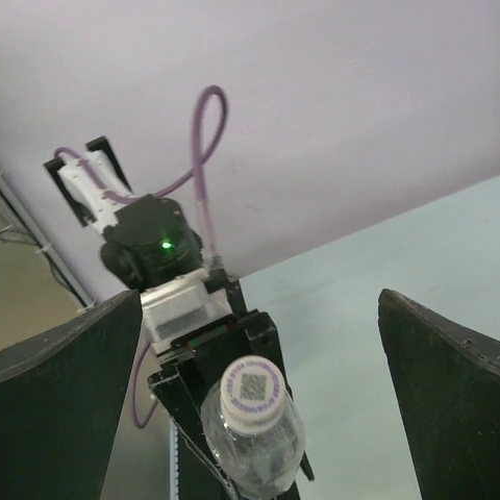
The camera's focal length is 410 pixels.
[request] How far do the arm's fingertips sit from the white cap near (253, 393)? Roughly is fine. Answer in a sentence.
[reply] Measured from the fingertips, the white cap near (253, 393) is 6 cm away.
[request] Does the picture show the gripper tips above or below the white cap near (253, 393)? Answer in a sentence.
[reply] In the picture, the gripper tips are above the white cap near (253, 393).
